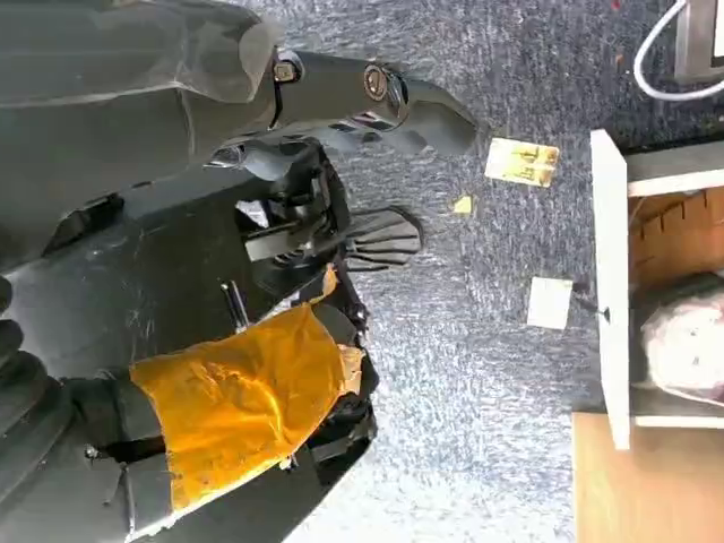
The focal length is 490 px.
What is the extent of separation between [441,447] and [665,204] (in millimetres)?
557

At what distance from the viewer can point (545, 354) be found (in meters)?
0.74

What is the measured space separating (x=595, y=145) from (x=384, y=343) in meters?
0.43

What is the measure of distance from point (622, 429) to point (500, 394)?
0.20m

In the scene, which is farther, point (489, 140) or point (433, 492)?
point (433, 492)

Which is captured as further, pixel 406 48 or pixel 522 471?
pixel 522 471

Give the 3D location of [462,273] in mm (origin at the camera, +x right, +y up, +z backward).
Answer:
(145, -3, -709)

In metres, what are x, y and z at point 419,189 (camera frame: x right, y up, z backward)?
(0.077, 0.111, -0.663)

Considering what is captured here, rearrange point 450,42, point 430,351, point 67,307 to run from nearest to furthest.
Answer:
point 67,307
point 450,42
point 430,351

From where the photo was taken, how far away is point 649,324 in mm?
604

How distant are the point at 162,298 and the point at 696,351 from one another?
598 mm

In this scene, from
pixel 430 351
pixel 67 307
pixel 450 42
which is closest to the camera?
pixel 67 307

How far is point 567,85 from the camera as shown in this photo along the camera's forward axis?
556 mm

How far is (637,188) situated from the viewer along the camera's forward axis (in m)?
0.48

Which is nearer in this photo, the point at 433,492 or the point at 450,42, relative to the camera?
the point at 450,42

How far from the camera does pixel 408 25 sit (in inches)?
22.41

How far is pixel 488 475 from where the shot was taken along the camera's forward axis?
898 millimetres

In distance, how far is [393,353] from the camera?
0.82 m

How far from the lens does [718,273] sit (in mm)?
586

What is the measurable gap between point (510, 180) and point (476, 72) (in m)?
0.14

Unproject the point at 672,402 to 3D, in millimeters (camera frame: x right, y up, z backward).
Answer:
(393, -165, -611)

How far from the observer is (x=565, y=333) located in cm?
71.2

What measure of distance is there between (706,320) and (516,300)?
0.747ft
